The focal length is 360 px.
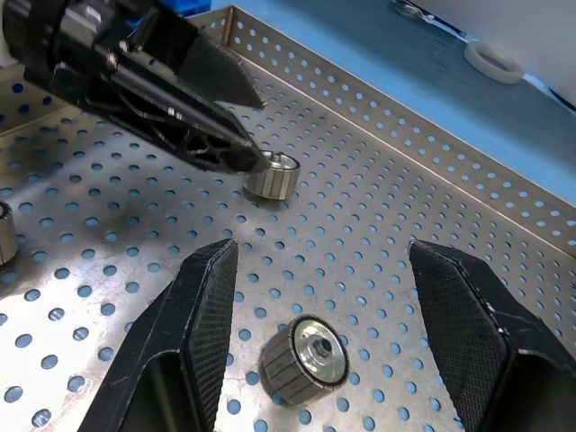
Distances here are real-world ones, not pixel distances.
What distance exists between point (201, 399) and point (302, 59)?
12.73 inches

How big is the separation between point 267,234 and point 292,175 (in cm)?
4.0

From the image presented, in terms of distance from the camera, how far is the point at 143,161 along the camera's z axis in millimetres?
224

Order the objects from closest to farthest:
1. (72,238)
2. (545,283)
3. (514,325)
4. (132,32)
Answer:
(514,325) < (132,32) < (72,238) < (545,283)

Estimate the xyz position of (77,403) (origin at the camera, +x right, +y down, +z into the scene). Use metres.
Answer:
(-0.081, 0.072, 0.137)

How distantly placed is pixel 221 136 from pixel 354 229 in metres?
0.137

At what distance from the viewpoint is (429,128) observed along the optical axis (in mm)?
314

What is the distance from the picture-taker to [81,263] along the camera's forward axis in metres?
0.172

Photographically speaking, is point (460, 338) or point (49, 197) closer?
point (460, 338)

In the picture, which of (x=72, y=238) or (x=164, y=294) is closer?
(x=164, y=294)

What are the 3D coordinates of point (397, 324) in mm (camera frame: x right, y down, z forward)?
(67, 62, 210)

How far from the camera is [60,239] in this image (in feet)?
0.579

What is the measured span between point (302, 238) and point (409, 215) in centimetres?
9.9

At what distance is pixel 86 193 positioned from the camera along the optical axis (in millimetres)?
197

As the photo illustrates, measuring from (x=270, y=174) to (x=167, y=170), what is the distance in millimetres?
67

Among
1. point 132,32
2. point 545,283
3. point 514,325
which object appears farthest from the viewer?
point 545,283

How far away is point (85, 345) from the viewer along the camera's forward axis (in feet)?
0.495

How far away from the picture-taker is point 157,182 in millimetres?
218

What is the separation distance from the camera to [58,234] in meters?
0.177

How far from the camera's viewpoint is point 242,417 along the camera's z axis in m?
0.154

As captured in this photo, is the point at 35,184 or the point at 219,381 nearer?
the point at 219,381

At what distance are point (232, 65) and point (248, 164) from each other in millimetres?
72

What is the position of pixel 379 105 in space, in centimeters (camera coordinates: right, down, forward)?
(8.6, -10.3, 32.0)
